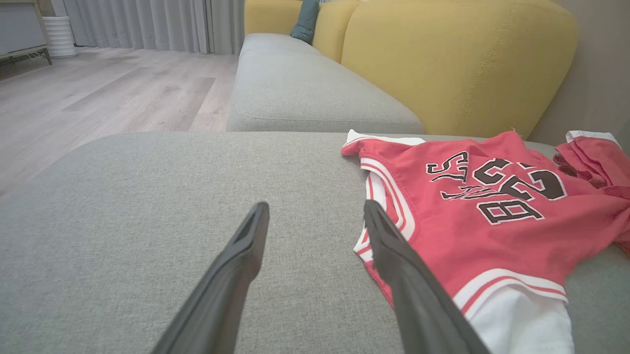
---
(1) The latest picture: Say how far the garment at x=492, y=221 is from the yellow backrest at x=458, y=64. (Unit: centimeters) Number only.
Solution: 57.4
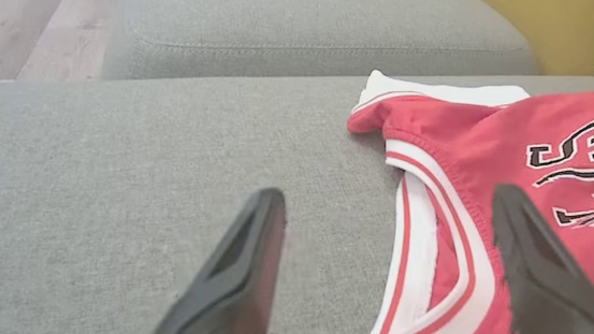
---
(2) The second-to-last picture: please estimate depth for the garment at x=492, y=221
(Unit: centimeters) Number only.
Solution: 23.8
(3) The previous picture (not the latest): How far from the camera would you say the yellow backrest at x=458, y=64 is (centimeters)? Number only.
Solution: 63.0
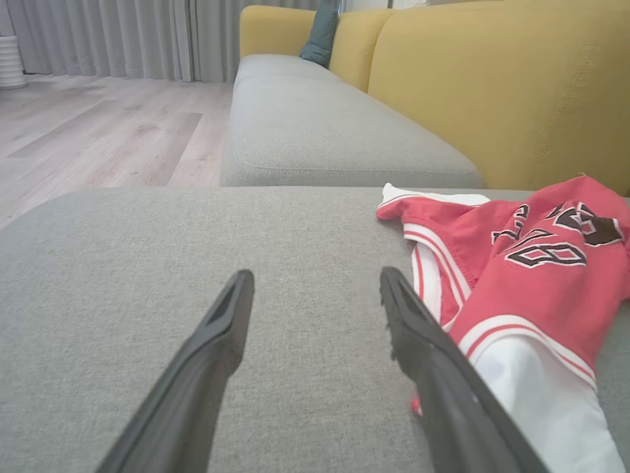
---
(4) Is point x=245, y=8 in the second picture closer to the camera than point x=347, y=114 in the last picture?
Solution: Yes
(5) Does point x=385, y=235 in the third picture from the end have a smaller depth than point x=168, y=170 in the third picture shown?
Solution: Yes
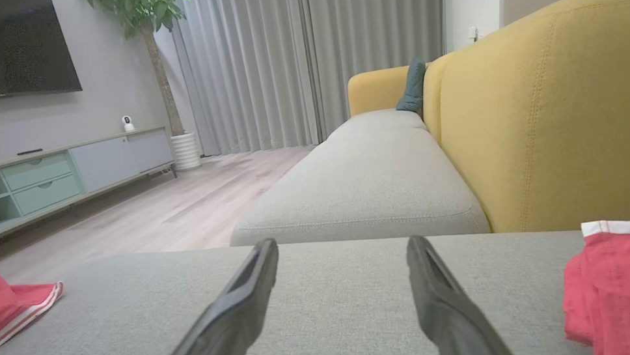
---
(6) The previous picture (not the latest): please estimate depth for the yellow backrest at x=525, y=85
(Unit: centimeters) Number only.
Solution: 64.6
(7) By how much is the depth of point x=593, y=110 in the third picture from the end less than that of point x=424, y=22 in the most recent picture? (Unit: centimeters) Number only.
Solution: 306.7
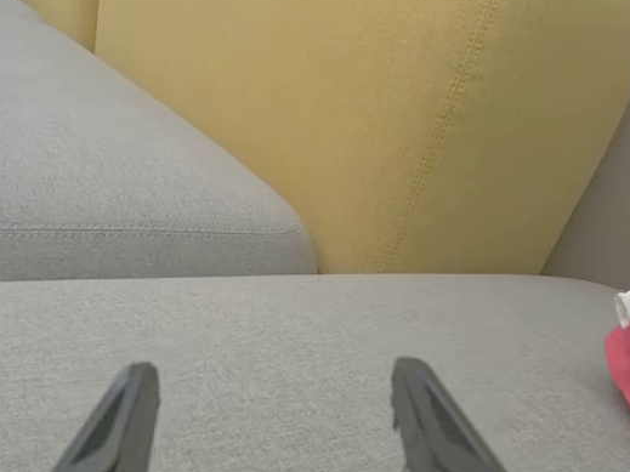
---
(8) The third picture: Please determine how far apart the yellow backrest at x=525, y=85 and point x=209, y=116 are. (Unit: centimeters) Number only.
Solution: 195.9
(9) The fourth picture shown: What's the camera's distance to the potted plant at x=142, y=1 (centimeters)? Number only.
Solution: 320.3
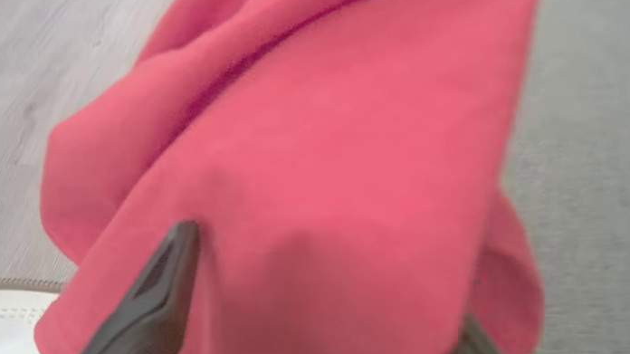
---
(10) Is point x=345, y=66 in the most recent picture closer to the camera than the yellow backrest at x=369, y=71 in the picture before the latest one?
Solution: Yes
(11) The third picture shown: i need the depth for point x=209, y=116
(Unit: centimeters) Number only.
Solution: 216.8
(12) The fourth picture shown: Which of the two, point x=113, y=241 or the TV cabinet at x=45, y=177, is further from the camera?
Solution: TV cabinet at x=45, y=177
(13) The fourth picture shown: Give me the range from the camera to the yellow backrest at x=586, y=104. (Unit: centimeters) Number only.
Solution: 43.9
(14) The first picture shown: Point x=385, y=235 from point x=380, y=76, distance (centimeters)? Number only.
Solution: 109.7
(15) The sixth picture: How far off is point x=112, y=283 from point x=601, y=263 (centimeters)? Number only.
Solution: 19.2
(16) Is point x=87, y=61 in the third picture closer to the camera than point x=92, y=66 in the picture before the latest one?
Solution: No
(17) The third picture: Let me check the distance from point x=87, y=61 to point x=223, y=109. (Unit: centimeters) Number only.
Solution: 188.4
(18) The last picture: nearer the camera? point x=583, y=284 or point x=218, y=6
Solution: point x=218, y=6
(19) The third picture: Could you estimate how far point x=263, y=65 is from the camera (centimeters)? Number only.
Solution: 174.9
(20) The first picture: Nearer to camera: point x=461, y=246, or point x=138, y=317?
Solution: point x=138, y=317
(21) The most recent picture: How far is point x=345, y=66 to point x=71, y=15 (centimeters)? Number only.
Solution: 133.7
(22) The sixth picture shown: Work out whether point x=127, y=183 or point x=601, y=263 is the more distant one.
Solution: point x=601, y=263
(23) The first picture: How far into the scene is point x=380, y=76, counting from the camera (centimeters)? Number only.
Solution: 102.7
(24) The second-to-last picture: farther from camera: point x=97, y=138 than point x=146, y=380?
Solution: Yes
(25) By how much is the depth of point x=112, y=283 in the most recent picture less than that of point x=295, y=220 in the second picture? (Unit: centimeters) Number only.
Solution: 15.6
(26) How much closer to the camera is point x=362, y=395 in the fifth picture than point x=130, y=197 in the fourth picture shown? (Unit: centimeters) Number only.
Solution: 249.0
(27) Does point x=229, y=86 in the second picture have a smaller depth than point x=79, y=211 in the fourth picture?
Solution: Yes
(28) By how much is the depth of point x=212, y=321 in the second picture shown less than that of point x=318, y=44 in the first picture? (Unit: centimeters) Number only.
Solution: 187.7
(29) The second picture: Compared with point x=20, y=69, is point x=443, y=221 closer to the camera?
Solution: Yes
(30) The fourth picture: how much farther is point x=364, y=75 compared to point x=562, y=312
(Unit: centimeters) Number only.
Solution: 263.3
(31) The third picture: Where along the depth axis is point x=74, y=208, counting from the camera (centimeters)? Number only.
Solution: 35.8
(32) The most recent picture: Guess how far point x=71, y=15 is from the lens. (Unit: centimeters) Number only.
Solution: 116.8
